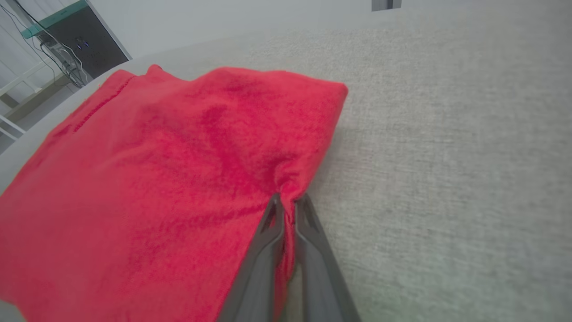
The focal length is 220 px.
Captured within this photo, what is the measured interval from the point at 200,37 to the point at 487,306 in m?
0.901

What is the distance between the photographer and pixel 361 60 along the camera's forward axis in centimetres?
18.0

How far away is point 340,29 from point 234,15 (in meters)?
0.563

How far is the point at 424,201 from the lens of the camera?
0.096 m

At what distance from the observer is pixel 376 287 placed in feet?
0.270

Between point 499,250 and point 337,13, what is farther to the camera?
point 337,13

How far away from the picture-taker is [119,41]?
0.865 m

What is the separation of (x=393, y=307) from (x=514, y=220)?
0.192 ft

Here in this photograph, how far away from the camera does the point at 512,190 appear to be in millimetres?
88

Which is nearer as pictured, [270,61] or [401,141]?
[401,141]

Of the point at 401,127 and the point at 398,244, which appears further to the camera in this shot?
the point at 401,127

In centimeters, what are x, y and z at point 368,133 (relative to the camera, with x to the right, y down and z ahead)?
(4.7, -2.6, 12.6)

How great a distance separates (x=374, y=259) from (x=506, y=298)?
0.044 meters

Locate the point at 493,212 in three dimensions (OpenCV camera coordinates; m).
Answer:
(0.084, 0.014, 0.086)

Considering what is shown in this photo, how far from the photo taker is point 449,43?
0.542 ft

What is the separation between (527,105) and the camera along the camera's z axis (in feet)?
0.364

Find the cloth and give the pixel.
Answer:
(179,178)

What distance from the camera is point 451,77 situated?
13.9 centimetres
